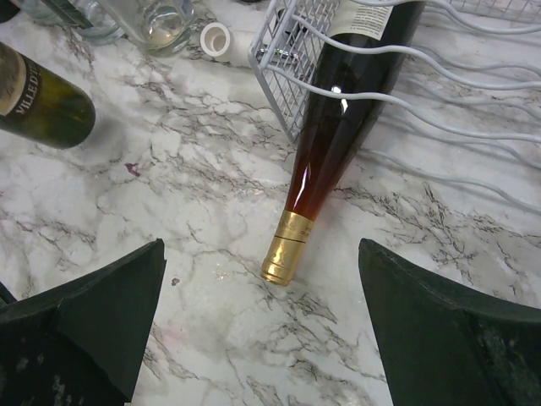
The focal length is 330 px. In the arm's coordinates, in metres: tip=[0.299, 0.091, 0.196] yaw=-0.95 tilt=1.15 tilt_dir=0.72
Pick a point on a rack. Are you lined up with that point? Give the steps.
Rack: pixel (279, 71)
Where the gripper would land if lowered straight down: (309, 274)
Offset right in the picture ≈ 0.000 m
Offset up in the picture ≈ 0.134 m
Picture right, in the arm's axes = (cos(yaw), sin(yaw)) = (cos(-0.95), sin(-0.95)) = (0.582, -0.813)
Picture up, in the arm's axes = (-sin(yaw), cos(yaw)) = (0.813, 0.582)
Move = offset right * picture right + offset up * picture up = 0.000 * (0.582, -0.813) + 0.134 * (0.813, 0.582) = (0.109, 0.078) m
Target = tip + move = (0.299, 0.091) + (0.109, 0.078) = (0.408, 0.169) m
Length of the move = sqrt(0.109^2 + 0.078^2) = 0.134 m
Lined up (within 0.02 m)? 0.134 >= 0.02, so no
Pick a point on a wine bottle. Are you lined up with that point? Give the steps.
Wine bottle: pixel (44, 109)
Where the gripper would land if lowered straight down: (309, 274)
Offset right in the picture ≈ -0.233 m
Offset up in the picture ≈ 0.153 m
Picture right, in the arm's axes = (cos(yaw), sin(yaw)) = (cos(-0.95), sin(-0.95)) = (0.582, -0.813)
Picture up, in the arm's axes = (-sin(yaw), cos(yaw)) = (0.813, 0.582)
Move = offset right * picture right + offset up * picture up = -0.233 * (0.582, -0.813) + 0.153 * (0.813, 0.582) = (-0.011, 0.278) m
Target = tip + move = (0.299, 0.091) + (-0.011, 0.278) = (0.288, 0.369) m
Length of the move = sqrt((-0.011)^2 + 0.278^2) = 0.278 m
Lined up (within 0.02 m)? 0.278 >= 0.02, so no
